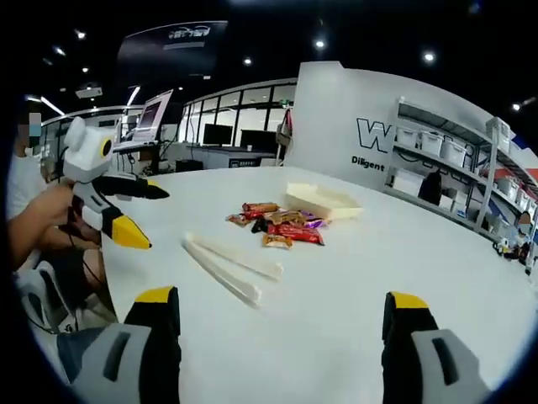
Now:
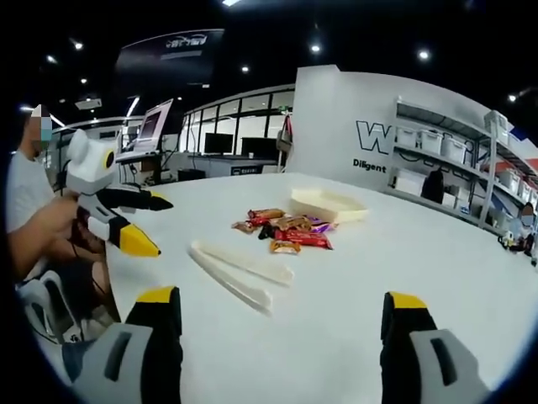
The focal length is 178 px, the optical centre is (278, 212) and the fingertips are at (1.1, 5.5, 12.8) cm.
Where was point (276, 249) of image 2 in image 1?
[268, 243]
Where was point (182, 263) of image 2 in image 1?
[176, 256]
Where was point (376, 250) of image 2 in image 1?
[369, 248]
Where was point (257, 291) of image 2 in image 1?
[248, 285]
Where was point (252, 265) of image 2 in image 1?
[244, 259]
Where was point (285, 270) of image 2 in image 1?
[275, 265]
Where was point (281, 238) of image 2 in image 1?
[273, 232]
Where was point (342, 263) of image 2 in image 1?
[335, 260]
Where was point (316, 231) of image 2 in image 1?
[309, 227]
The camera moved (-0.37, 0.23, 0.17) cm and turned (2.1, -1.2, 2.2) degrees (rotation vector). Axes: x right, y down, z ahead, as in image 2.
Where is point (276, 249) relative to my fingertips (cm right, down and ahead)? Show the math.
In image 1: (268, 243)
Lens distortion: small
Corrected for the turn = (268, 243) rotated by (-2.1, 1.2, -2.2) degrees = (273, 250)
Parallax in x = 273 - 276 = -3 px, too small to triangulate
Depth ~ 24.6 cm
Right of the camera = (x - centre x) * depth / focal length = (276 - 278) * 24.6 / 178 = -0.3 cm
Down from the camera = (y - centre y) * depth / focal length = (249 - 212) * 24.6 / 178 = 5.1 cm
From the fingertips = (right, down, depth) - fingertips = (-0.3, 5.1, 24.6) - (1.1, 5.5, 12.8) = (-1.4, -0.4, 11.8) cm
Would closing now pinch that exact spot? no
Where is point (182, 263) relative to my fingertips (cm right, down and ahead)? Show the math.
In image 1: (176, 256)
Lens distortion: too large to triangulate
Depth ~ 19.3 cm
Right of the camera ~ -12.1 cm
Down from the camera ~ 6.5 cm
From the fingertips = (right, down, depth) - fingertips = (-12.1, 6.5, 19.3) - (1.1, 5.5, 12.8) = (-13.2, 1.0, 6.5) cm
Would closing now pinch that exact spot? no
